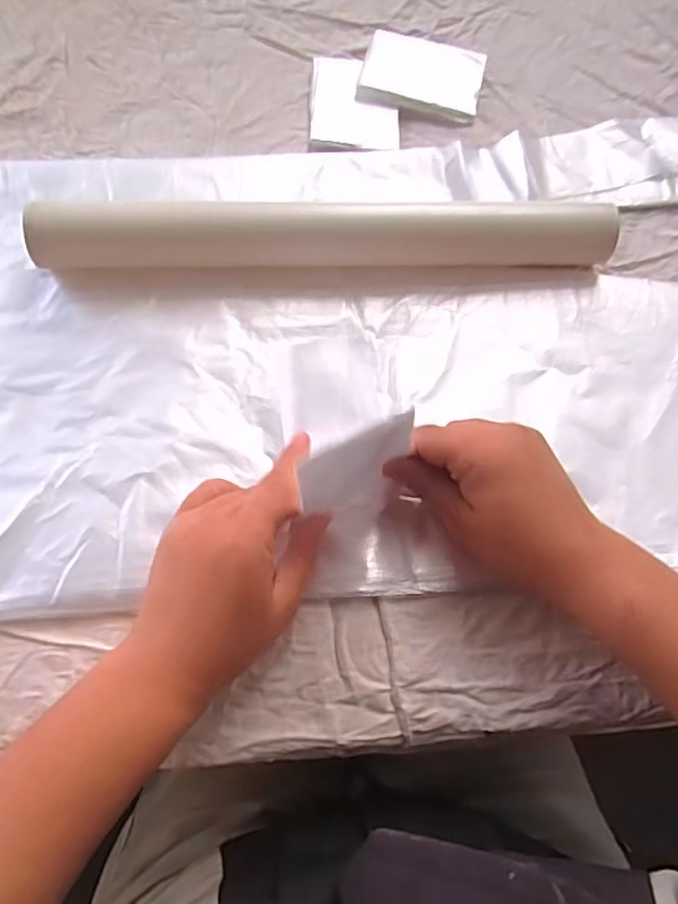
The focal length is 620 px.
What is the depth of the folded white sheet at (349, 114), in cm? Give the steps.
Endpoints: (354, 59), (354, 150)
Actual size ~ 6.8 cm
Size in pixels = 150 - 59 = 91 px
Depth = focal length * actual size / size in pixels = 620 * 6.8 / 91 = 46.3 cm
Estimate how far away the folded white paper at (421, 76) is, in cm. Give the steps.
Endpoints: (363, 62), (481, 90)
Actual size ~ 9.1 cm
Size in pixels = sqrt((481 - 363)**2 + (90 - 62)**2) = 121 px
Depth = focal length * actual size / size in pixels = 620 * 9.1 / 121 = 46.6 cm
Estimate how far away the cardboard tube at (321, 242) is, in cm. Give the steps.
Endpoints: (22, 234), (620, 234)
Actual size ~ 38.0 cm
Size in pixels = 620 - 22 = 598 px
Depth = focal length * actual size / size in pixels = 620 * 38.0 / 598 = 39.4 cm
